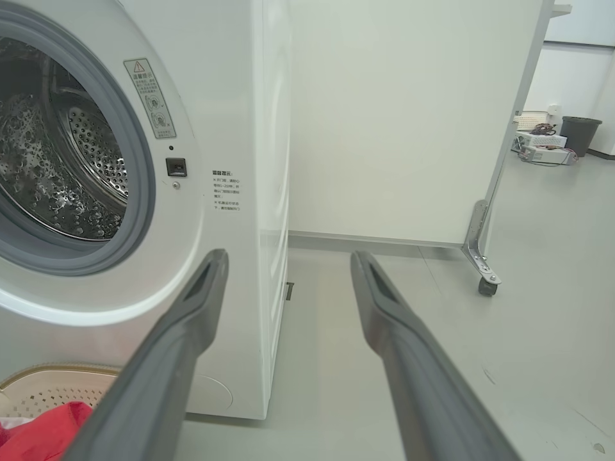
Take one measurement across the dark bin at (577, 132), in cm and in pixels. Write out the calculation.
Actual size ≈ 22.5 cm
Edge pixels: (562, 124), (592, 140)
Apparent size = √((592 - 562)² + (140 - 124)²) = 34 px
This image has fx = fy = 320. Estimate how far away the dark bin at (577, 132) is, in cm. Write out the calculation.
Depth = focal length · actual size / apparent size = 320 · 22.5 / 34 = 211.8 cm
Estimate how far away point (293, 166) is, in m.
0.880
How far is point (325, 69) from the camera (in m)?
0.747
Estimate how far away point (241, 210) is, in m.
0.322
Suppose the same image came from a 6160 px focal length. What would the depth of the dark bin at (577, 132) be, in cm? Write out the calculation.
Depth = focal length · actual size / apparent size = 6160 · 22.5 / 34 = 4076.5 cm
